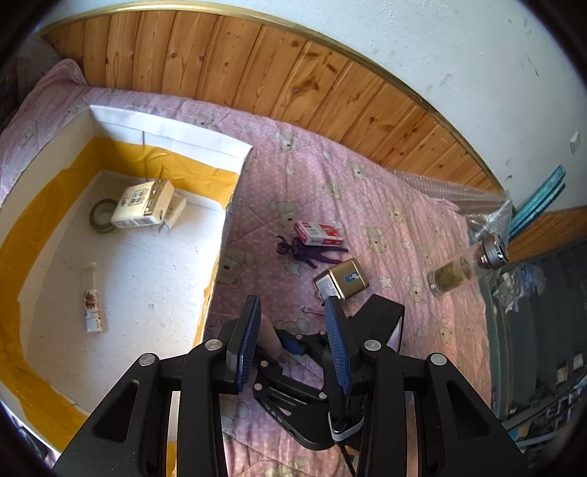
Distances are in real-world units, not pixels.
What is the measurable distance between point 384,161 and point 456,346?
50.8 centimetres

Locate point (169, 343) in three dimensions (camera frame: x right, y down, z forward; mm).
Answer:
(-128, 107, 198)

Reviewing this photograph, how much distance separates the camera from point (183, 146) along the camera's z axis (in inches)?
8.27

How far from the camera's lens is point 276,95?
0.415 metres

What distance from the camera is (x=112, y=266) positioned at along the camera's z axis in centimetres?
20.4

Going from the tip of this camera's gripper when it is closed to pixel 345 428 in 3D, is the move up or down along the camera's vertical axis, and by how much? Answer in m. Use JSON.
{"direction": "down", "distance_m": 0.100}

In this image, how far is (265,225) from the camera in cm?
32.1

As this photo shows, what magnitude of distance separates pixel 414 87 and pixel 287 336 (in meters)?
0.548

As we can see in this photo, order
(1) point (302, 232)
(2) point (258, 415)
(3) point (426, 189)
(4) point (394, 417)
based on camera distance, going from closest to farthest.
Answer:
(4) point (394, 417), (2) point (258, 415), (1) point (302, 232), (3) point (426, 189)

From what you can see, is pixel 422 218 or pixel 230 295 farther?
pixel 422 218

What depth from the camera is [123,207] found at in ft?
0.693

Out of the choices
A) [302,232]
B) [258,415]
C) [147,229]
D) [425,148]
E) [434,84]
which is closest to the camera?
[258,415]

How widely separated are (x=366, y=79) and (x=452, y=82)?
0.222 m

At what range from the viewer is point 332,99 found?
1.374 feet

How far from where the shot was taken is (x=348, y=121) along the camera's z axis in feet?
1.516

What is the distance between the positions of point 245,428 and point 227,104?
57.8 cm

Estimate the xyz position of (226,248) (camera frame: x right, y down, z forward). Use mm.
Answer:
(-81, 8, 281)

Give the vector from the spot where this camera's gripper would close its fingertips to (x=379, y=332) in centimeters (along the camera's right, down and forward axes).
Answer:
(5.8, 2.3, 0.1)

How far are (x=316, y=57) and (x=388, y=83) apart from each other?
0.163 meters

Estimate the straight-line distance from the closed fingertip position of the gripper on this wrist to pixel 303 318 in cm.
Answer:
16.0

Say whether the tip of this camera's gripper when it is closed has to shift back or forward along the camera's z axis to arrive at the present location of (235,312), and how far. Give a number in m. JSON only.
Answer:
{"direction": "forward", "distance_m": 0.116}

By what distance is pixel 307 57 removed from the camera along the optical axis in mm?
335

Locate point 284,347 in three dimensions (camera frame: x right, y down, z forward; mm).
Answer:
(-6, 120, 239)

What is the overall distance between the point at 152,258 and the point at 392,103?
0.544 metres

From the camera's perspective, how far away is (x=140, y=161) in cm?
22.5

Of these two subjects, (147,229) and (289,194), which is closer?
(147,229)
